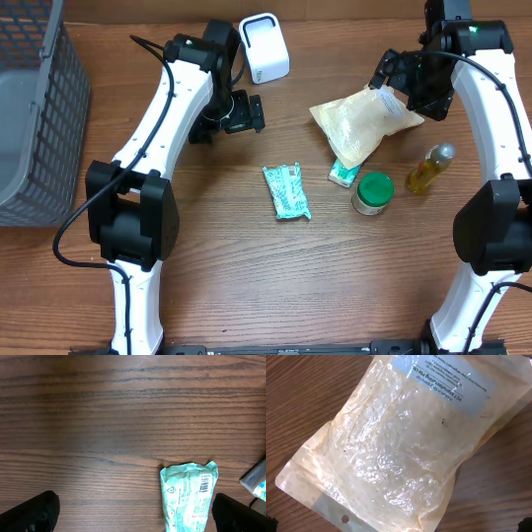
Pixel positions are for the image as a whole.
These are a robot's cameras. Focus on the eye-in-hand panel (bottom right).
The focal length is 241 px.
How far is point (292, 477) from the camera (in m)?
0.23
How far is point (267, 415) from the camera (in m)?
0.28
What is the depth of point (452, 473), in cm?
20.5
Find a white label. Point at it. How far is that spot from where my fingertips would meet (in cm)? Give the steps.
Where the fingertips would meet: at (402, 528), depth ≈ 9.5 cm
White label: at (442, 371), depth ≈ 18.4 cm
Ahead = object depth - fingertip depth = 18.4 - 9.5 = 8.9 cm
Right of the fingertips ≈ 3.1 cm
Down from the fingertips ≈ -8.8 cm
Straight-line distance = sqrt(ahead^2 + right^2 + down^2) = sqrt(8.9^2 + 3.1^2 + (-8.8)^2) = 12.9 cm
